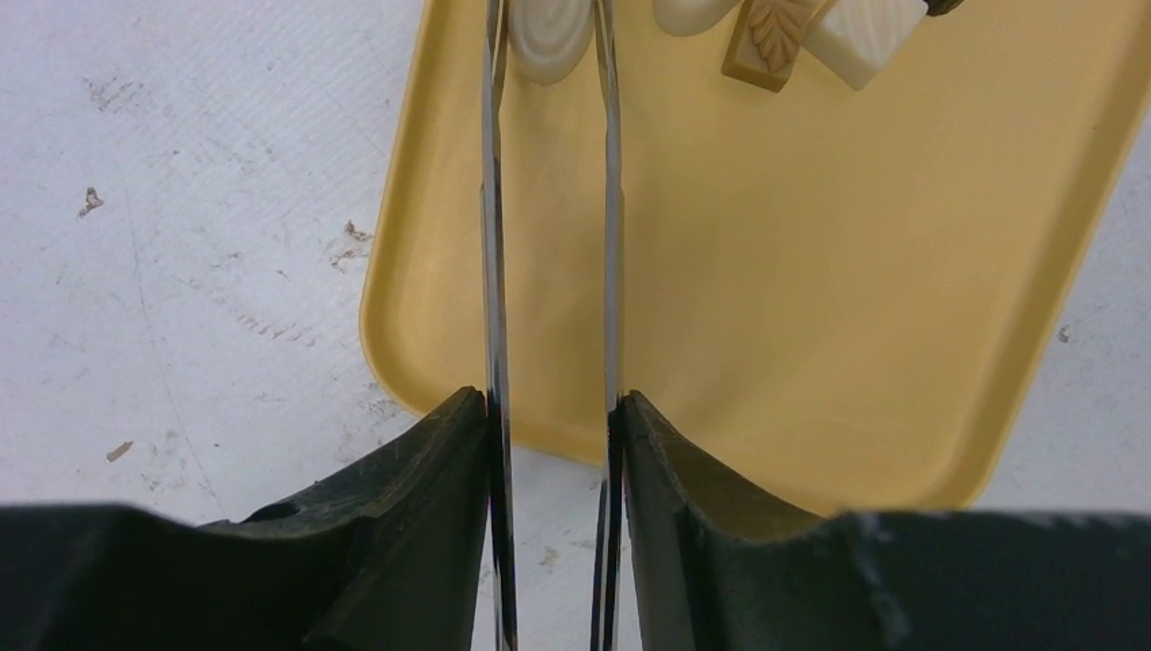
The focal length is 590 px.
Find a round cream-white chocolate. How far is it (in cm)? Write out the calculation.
Location: (547, 34)
Edge pixels: (511, 42), (588, 42)
Span in pixels = 588 - 511 = 77 px
Real span ≈ 2.3 cm
Distance from the camera = focal length · real span / span in pixels = 590 · 2.3 / 77 = 17.6 cm
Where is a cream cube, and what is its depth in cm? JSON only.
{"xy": [863, 30], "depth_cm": 17.3}
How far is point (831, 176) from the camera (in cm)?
19.4
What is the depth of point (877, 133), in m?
0.191
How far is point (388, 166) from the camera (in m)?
0.199
